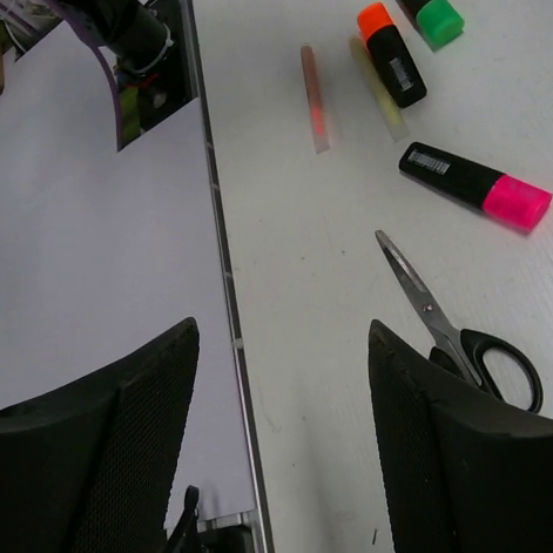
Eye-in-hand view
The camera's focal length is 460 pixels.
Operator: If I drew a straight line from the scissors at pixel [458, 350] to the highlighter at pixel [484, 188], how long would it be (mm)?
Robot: Approximately 105 mm.
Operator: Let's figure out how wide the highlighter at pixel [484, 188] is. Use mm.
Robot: Approximately 26 mm.
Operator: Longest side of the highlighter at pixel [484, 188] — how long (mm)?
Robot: Approximately 104 mm.
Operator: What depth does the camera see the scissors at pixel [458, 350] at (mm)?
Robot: Approximately 281 mm.
